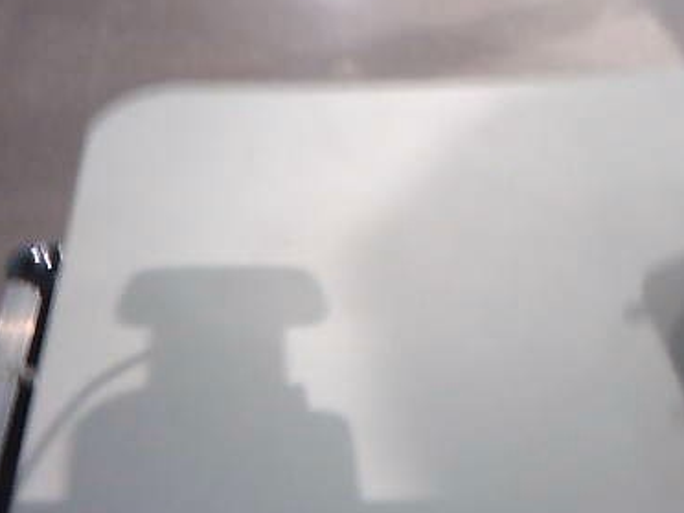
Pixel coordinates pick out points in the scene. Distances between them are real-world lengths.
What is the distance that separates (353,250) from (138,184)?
0.130 m

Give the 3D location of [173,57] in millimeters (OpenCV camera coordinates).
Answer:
(-362, -433, 1894)

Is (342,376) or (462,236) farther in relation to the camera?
(462,236)

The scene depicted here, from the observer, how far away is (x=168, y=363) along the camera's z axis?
382 millimetres

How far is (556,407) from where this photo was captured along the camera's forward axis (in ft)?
1.140

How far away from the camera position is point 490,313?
388 mm

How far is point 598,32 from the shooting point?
1829 millimetres

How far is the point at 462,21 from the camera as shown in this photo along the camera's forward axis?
6.248 feet

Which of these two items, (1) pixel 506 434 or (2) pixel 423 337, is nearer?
(1) pixel 506 434

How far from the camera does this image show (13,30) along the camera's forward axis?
202.2 centimetres

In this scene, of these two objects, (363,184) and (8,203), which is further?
(8,203)

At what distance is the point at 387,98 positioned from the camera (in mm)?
513

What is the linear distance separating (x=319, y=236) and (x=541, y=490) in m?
0.177

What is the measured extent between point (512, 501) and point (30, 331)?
0.450 meters

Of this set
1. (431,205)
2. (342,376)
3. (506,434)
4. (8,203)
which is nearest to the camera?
(506,434)

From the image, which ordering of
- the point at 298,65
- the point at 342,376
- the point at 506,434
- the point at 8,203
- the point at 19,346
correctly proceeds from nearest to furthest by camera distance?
the point at 506,434 < the point at 342,376 < the point at 19,346 < the point at 8,203 < the point at 298,65

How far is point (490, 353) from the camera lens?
0.371m

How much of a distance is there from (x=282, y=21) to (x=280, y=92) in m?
1.509

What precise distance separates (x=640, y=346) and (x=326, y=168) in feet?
0.658

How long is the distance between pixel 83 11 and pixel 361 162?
5.834 feet

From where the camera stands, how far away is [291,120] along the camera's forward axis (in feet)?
1.658

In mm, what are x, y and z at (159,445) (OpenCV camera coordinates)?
(-73, 77, 351)

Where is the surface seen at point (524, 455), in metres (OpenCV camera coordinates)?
(0.074, 0.081, 0.333)
